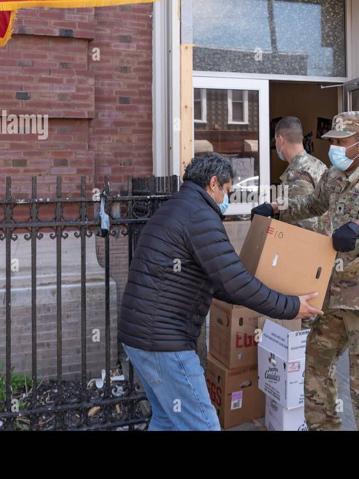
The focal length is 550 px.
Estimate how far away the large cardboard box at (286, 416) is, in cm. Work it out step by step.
Edges: (264, 413), (304, 413)
Actual size ≈ 25.8 cm
Size in pixels = 304 - 264 = 40 px
Depth = focal length × actual size / size in pixels = 550 × 25.8 / 40 = 354.8 cm
